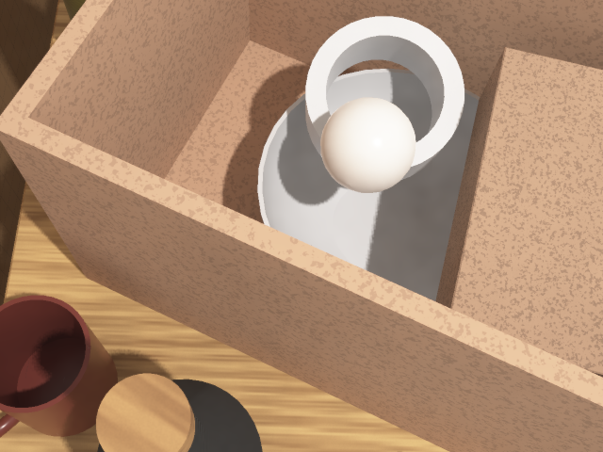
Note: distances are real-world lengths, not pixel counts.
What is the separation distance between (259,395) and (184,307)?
0.285 feet

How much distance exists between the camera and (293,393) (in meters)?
0.552

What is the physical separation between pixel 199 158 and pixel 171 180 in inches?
1.13

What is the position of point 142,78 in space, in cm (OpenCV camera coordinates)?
(-10.1, -9.4, 49.0)

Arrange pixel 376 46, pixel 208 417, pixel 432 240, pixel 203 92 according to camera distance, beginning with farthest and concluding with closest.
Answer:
1. pixel 203 92
2. pixel 432 240
3. pixel 376 46
4. pixel 208 417

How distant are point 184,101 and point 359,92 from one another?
0.131 metres

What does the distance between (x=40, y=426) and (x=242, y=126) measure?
27.9 centimetres

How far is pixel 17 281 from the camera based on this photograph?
1.888 feet

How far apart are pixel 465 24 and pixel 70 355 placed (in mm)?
364

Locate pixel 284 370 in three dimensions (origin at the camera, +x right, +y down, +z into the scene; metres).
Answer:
(-0.012, 0.103, 0.552)

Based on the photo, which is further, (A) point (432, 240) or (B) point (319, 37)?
(B) point (319, 37)

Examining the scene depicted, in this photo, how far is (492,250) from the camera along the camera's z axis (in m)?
0.423

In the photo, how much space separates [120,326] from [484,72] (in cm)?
32.7

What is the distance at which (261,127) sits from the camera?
0.634m

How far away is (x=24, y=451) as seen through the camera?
527 mm

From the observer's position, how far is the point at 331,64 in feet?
1.623

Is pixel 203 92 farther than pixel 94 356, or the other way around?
pixel 203 92

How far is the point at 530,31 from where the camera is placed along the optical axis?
514 mm

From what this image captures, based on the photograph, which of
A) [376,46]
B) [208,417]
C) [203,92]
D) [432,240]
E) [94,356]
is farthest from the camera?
[203,92]

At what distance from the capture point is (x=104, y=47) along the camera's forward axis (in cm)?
42.4

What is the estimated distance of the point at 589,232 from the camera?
42.6 cm

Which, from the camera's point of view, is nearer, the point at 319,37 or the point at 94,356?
the point at 94,356

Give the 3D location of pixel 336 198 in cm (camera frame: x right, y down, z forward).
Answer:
(2.6, -2.1, 57.8)
